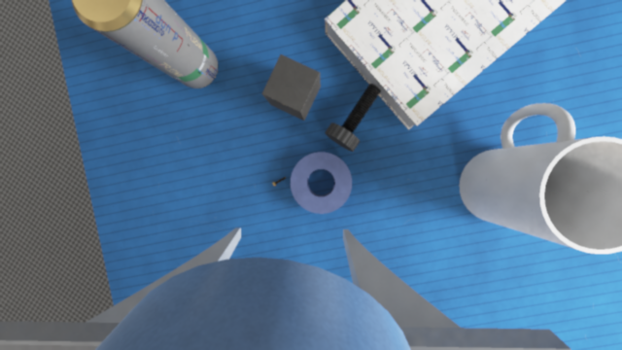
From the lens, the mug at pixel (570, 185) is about 9.6 inches away.
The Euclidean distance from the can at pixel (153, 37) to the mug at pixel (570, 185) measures 15.8 inches.
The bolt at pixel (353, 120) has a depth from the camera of 10.8 inches.
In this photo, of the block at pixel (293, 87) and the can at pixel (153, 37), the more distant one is the block.
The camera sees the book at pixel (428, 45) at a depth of 10.5 inches.
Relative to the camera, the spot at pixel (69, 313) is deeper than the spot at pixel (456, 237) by 33.4 inches.
